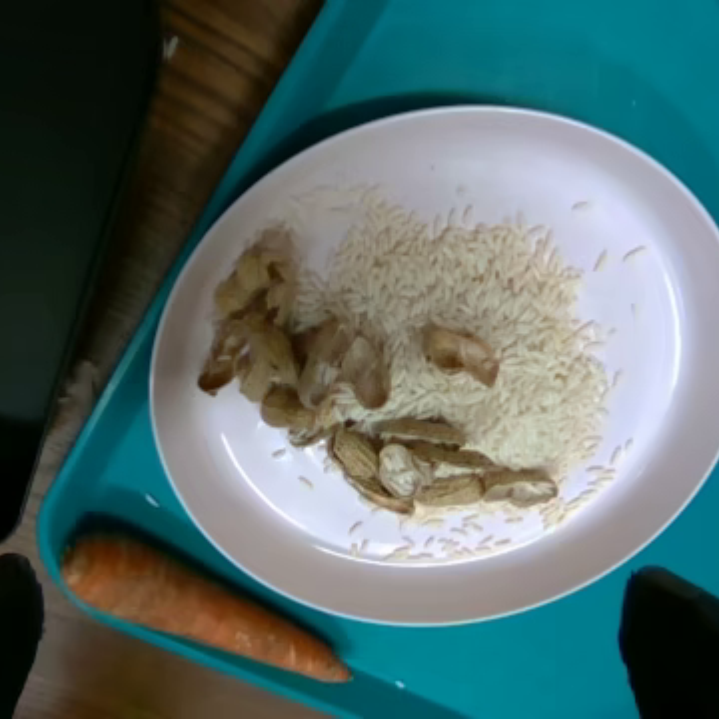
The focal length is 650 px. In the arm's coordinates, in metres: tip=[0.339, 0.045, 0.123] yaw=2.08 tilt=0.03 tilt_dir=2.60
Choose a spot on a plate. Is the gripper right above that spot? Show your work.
Plate: pixel (524, 166)
Going straight down, the gripper lands at: (320, 314)
Offset right in the picture ≈ 0.058 m
Offset up in the picture ≈ 0.043 m
Picture right, in the arm's axes = (cos(yaw), sin(yaw)) = (cos(2.08), sin(2.08)) = (-0.487, 0.873)
Picture up, in the arm's axes = (-sin(yaw), cos(yaw)) = (-0.873, -0.487)
Move = offset right × picture right + offset up × picture up = 0.058 × (-0.487, 0.873) + 0.043 × (-0.873, -0.487) = (-0.066, 0.030) m
Goal = tip + move = (0.339, 0.045) + (-0.066, 0.030) = (0.273, 0.075) m
Distance to move = √((-0.066)² + 0.030²) = 0.072 m
Lined up (within 0.02 m)? 0.072 ≥ 0.02, so no
